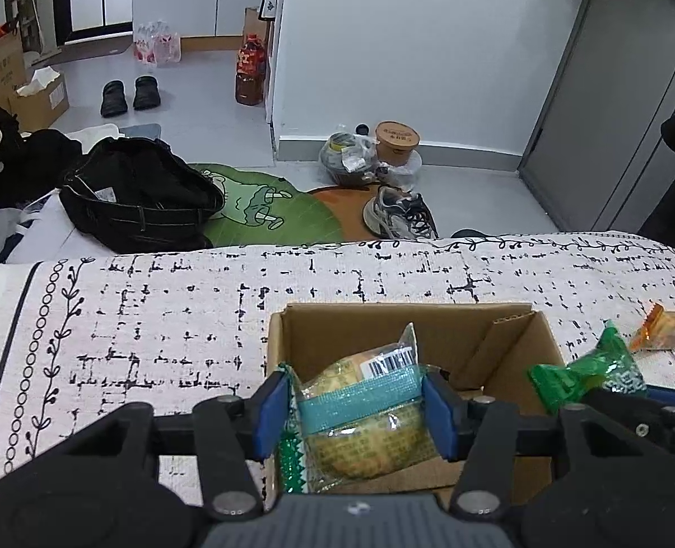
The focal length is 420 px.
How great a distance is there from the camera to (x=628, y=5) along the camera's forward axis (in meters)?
0.82

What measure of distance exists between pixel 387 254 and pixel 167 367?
21.6 centimetres

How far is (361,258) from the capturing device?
1.229 feet

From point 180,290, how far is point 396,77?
1.12 m

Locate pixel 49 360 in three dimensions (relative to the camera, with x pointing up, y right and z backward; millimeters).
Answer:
(-67, -229, -268)

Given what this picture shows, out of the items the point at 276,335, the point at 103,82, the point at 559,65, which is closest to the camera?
the point at 276,335

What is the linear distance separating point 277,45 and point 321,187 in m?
0.47

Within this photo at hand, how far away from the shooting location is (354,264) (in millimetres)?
368

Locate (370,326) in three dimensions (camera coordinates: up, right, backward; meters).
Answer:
(-0.029, 0.018, -0.228)

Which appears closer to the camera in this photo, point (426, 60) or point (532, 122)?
point (426, 60)

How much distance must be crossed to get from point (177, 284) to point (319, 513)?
0.996 ft

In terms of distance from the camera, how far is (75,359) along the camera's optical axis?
271 mm

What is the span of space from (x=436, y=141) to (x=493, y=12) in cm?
50.7

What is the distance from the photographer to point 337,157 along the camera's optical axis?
1167 mm

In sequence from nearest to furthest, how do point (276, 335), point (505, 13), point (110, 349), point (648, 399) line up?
point (648, 399) → point (276, 335) → point (110, 349) → point (505, 13)

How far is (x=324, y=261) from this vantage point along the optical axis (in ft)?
1.19

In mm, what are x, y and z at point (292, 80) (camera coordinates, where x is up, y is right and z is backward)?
(595, -144, -1181)

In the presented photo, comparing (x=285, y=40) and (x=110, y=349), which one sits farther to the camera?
(x=285, y=40)

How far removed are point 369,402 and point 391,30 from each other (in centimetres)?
123.1

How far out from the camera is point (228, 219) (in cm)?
108.2

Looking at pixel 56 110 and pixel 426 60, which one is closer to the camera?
pixel 426 60

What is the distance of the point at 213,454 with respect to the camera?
0.240ft

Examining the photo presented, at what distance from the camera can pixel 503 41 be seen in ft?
3.67
